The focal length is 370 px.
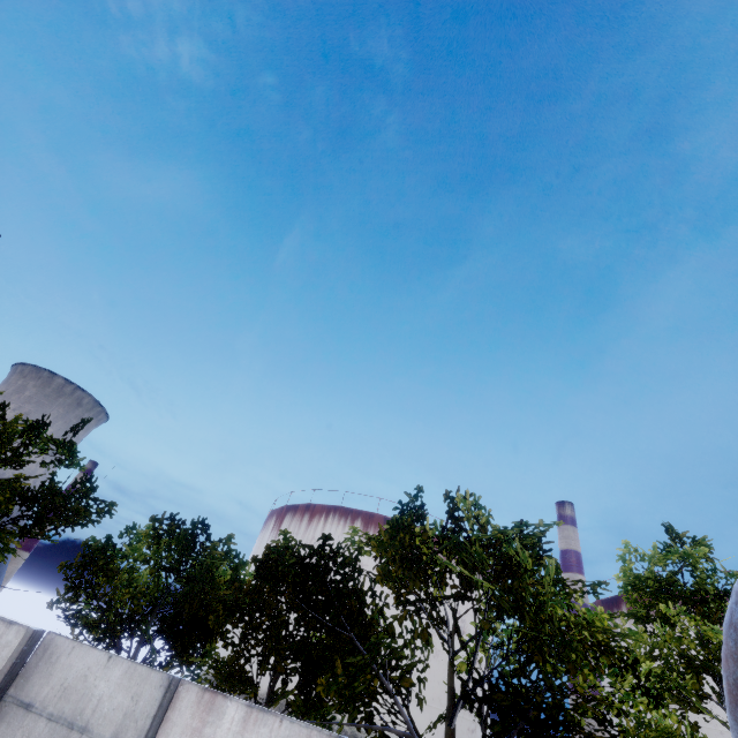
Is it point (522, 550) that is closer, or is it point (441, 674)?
point (522, 550)

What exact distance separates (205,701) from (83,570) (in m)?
8.28

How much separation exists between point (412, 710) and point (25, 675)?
66717 millimetres

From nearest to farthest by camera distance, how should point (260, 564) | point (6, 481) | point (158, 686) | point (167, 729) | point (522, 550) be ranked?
1. point (167, 729)
2. point (158, 686)
3. point (522, 550)
4. point (260, 564)
5. point (6, 481)

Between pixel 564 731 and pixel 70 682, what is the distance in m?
9.91

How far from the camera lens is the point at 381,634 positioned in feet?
23.9

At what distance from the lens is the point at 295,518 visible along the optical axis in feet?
246

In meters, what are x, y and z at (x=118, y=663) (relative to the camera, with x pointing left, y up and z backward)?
(4.27, -5.02, -6.29)

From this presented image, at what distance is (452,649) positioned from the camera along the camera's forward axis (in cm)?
896

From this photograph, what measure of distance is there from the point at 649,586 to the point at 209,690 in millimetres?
13180

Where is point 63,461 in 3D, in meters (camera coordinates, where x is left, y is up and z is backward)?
(11.84, -3.60, -14.33)

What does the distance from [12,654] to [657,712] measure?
14990 millimetres

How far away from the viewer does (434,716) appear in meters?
55.0

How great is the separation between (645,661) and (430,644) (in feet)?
19.5

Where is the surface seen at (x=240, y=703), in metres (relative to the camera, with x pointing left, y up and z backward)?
(2.00, -5.21, -5.74)

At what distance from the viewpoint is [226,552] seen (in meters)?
14.4

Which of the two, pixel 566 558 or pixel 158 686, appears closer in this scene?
pixel 158 686

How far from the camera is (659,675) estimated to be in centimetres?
980

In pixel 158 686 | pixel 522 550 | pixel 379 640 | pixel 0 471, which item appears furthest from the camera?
pixel 0 471

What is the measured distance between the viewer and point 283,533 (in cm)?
908

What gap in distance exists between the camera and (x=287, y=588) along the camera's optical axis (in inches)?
395

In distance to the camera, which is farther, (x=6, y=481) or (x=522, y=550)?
(x=6, y=481)

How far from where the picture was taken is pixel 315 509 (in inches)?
2916
